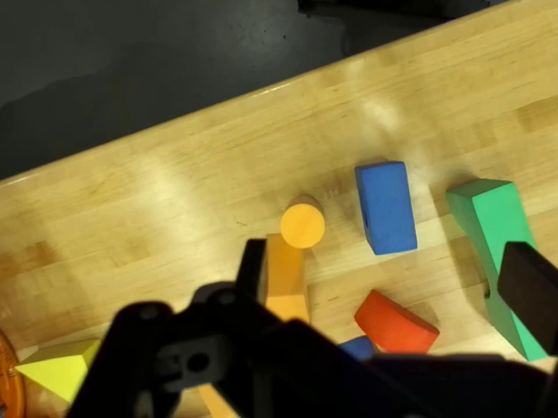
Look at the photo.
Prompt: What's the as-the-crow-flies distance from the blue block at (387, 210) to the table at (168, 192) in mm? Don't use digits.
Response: Two hundred twenty-five millimetres.

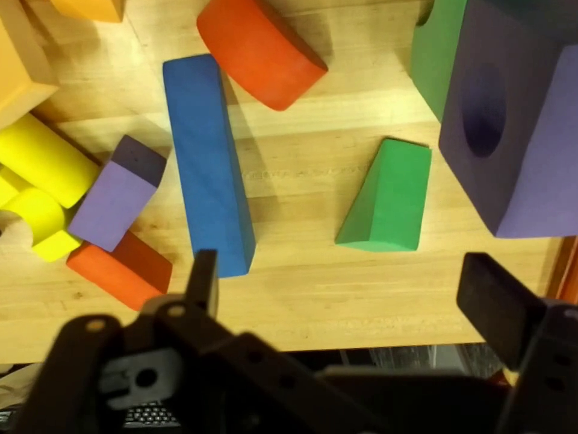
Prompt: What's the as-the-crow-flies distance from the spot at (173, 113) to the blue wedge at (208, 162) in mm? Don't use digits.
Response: Thirty-eight millimetres.

